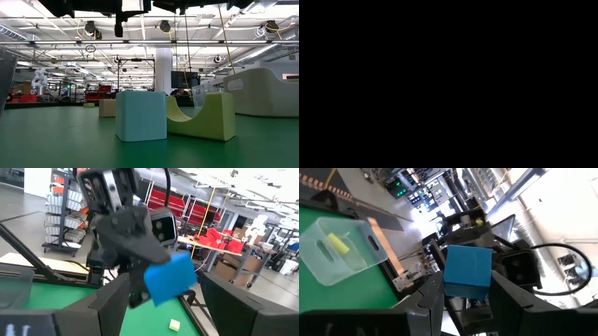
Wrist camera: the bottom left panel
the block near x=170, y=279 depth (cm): 11
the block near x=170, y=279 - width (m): 0.03
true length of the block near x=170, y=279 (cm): 4
